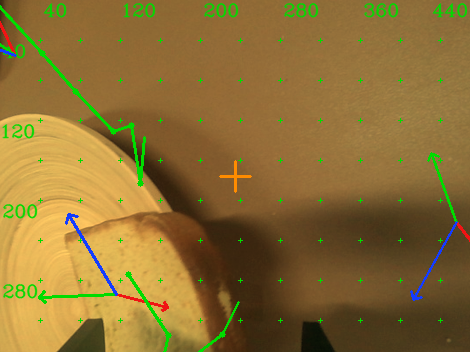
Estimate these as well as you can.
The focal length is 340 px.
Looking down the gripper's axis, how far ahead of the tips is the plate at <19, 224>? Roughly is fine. Around 12cm to go.
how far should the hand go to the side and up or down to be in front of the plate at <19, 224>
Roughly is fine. 16cm left and 3cm up, roughly.
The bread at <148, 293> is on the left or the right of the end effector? I'm going with left.
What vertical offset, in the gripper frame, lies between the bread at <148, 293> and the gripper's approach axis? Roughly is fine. 2cm up relative to the gripper axis.
